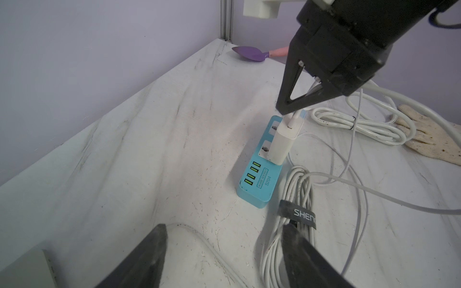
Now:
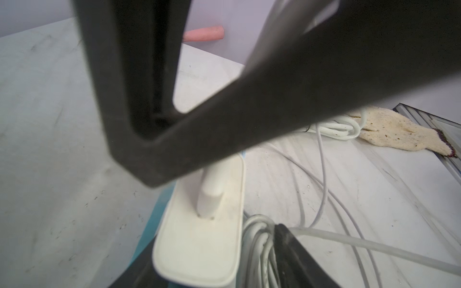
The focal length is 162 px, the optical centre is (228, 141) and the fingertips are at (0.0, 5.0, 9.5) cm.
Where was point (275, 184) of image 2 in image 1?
[317, 159]
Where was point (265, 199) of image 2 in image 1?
[308, 164]
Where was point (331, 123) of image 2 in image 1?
[376, 128]
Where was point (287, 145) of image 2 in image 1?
[333, 139]
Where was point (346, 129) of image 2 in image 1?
[390, 136]
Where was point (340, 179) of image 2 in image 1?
[370, 168]
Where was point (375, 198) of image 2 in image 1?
[396, 188]
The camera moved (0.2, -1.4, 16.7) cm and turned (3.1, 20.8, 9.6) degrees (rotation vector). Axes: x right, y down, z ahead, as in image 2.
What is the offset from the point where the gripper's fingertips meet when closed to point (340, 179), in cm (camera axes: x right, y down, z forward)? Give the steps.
Same point in image 1: (370, 168)
Lens distortion: small
Corrected for the turn = (370, 168) rotated by (-3.1, -20.8, -9.6) degrees = (292, 156)
Parallax in x = 292 - 340 = -48 px
Pixels from centre = 292 - 228 = 64 px
Depth = (focal length * move right - pixels from centre * move ahead) / parallax = (162 * 0.2 - 64 * 16.7) / (-48) = (32.4 - 1068.8) / (-48) = -1036.4 / (-48) = 21.6 cm
Right of the camera: about 15.1 cm
Down from the camera: about 4.7 cm
Offset = (right, down, depth) - fingertips = (15.1, 4.7, 21.6) - (0.0, 5.0, 9.5) = (15.1, -0.3, 12.1) cm
Would the fingertips close on that exact spot? no
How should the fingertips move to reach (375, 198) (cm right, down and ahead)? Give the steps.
Same point in image 1: (396, 188)
Lens distortion: small
Corrected for the turn = (396, 188) rotated by (-3.1, -20.8, -9.6) degrees = (310, 167)
Parallax in x = 310 - 375 = -65 px
Pixels from centre = 310 - 228 = 82 px
Depth = (focal length * move right - pixels from centre * move ahead) / parallax = (162 * 0.2 - 82 * 16.7) / (-65) = (32.4 - 1369.4) / (-65) = -1337 / (-65) = 20.6 cm
Right of the camera: about 18.9 cm
Down from the camera: about 6.9 cm
Offset = (right, down, depth) - fingertips = (18.9, 6.9, 20.6) - (0.0, 5.0, 9.5) = (18.9, 1.9, 11.1) cm
Would the fingertips close on that exact spot? no
